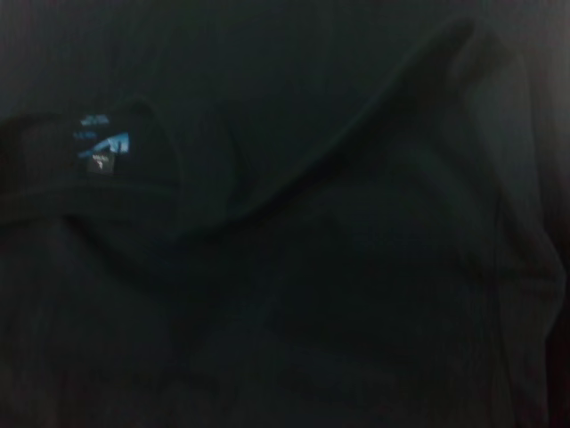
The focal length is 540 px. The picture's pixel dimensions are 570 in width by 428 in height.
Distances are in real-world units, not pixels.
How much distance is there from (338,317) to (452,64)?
131 millimetres

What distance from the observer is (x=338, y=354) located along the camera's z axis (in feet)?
0.728

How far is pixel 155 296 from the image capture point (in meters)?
0.271

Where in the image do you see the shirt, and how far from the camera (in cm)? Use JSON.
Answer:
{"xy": [356, 268], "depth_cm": 23.4}

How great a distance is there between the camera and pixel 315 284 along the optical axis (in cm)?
23.9

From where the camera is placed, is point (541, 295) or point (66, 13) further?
point (66, 13)

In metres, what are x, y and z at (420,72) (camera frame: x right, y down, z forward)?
(0.063, -0.069, 0.262)

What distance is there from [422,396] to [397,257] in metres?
0.056

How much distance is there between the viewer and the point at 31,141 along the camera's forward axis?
365mm

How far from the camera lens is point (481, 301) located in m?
0.209

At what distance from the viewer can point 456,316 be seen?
0.690 ft

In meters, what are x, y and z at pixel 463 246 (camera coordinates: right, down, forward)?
(0.070, 0.013, 0.221)

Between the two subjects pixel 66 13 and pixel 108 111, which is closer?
pixel 108 111

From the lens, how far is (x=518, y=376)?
194 mm

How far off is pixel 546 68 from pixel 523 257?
0.089m

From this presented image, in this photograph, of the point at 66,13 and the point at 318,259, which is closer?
the point at 318,259

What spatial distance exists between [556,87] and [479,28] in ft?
0.162

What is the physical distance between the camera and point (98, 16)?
40.1cm
